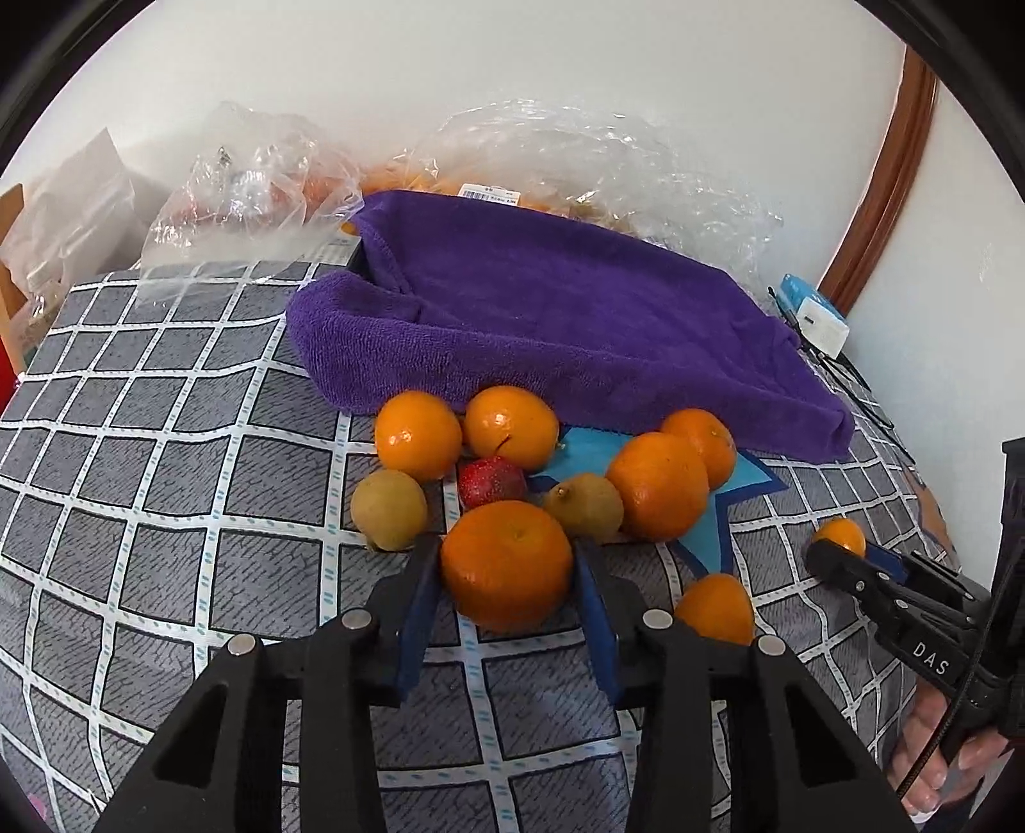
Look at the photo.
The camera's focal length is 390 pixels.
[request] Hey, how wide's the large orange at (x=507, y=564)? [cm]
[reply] 3.6
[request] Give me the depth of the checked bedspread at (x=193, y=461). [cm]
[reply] 11.7
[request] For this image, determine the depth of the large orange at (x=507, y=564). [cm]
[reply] 9.8
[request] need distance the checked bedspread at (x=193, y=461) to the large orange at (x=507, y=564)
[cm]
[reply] 12.5
